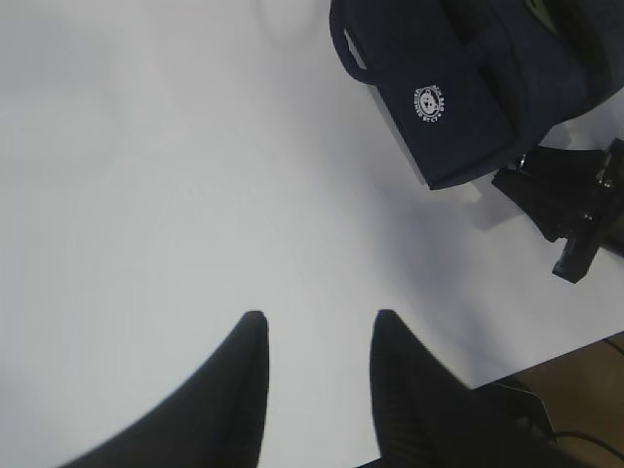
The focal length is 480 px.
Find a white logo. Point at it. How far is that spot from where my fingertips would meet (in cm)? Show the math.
Where the fingertips would meet: pixel (322, 359), depth ≈ 12.0 cm
White logo: pixel (427, 97), depth ≈ 41.2 cm
Ahead = object depth − fingertip depth = 41.2 − 12.0 = 29.2 cm
Right of the fingertips ≈ 9.6 cm
Down from the fingertips ≈ -13.8 cm
Total distance = √(ahead² + right² + down²) = √(29.2² + 9.6² + (-13.8)²) = 33.7 cm
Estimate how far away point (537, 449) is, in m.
0.07
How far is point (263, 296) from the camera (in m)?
0.45
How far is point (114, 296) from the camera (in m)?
0.44
